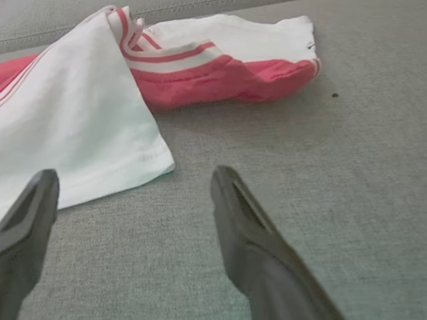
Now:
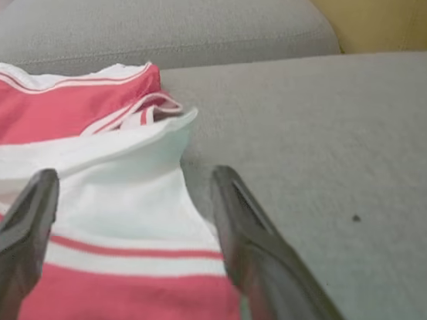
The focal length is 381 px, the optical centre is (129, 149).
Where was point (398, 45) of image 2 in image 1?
out of view
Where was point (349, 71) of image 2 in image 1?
[333, 2]
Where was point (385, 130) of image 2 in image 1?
[361, 38]
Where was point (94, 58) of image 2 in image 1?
hidden
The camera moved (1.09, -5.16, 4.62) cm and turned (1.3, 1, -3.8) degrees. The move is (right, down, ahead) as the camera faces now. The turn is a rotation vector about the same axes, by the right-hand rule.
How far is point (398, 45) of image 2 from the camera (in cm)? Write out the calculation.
Match in image 1: out of view, so can't triangulate
Depth: about 46.1 cm
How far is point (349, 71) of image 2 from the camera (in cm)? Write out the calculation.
Match in image 1: (333, 2)
Lens distortion: small
Without the rotation = (333, 2) rotated by (-1.3, -1, 3.8) degrees = (332, 26)
Parallax in y = 26 - 71 = -45 px
Pixels from centre = 26 - 149 = -123 px
Depth = (focal length * move down - pixels from centre * move ahead) / parallax = (381 * (-5.16) - (-123) * 4.62) / (-45) = (-1965.96 - (-568.26)) / (-45) = -1397.7 / (-45) = 31.1 cm
